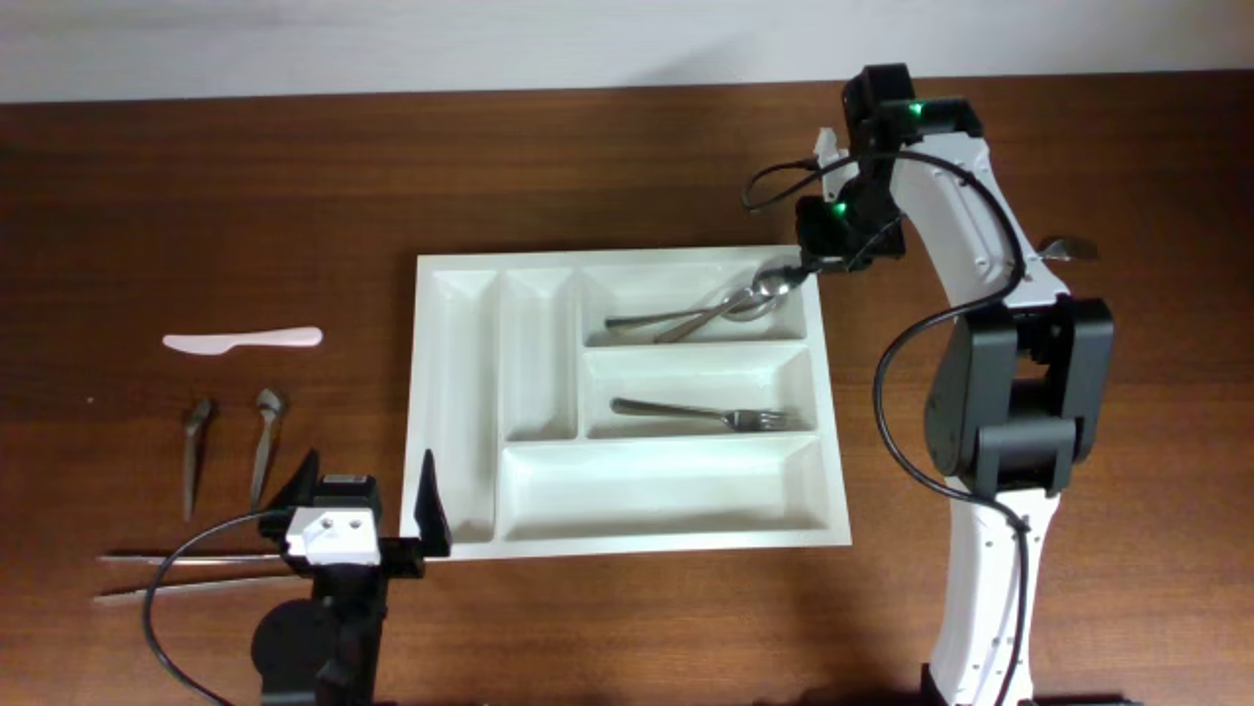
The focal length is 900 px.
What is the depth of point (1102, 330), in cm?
55.7
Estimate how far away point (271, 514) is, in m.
0.697
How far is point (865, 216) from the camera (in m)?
0.807
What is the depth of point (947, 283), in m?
0.641
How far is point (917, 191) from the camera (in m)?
0.673
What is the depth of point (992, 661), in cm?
65.9
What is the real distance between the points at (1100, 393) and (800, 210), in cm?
36.4
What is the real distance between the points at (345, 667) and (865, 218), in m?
0.566
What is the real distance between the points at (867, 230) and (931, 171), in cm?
16.4
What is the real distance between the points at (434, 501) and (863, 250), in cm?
46.2
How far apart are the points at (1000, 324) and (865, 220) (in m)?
0.275
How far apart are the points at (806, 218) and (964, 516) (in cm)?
34.6
